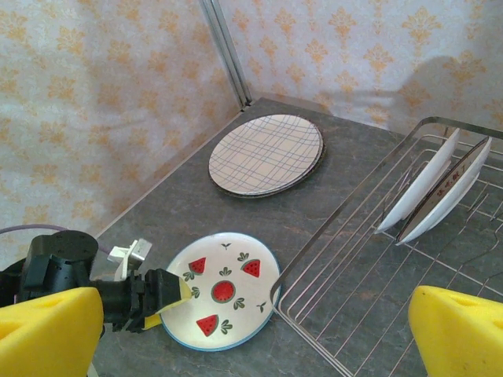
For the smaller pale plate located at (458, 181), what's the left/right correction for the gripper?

224 mm to the right

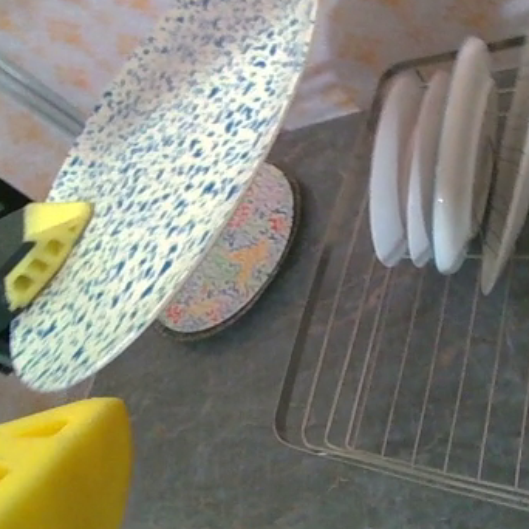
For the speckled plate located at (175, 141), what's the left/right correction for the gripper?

85 mm to the left

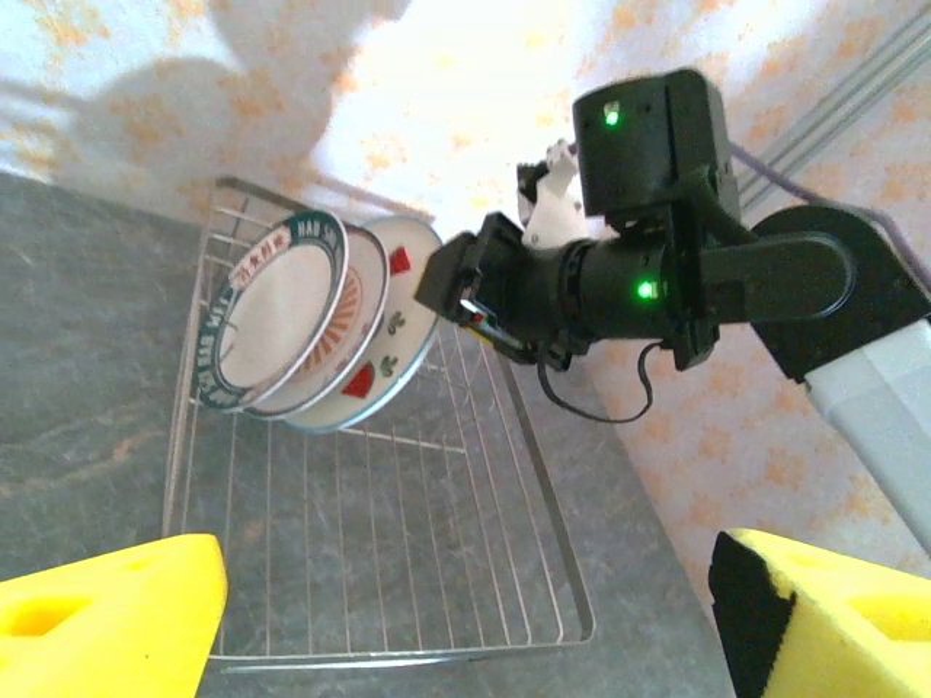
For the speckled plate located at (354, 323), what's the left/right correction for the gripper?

85 mm to the left

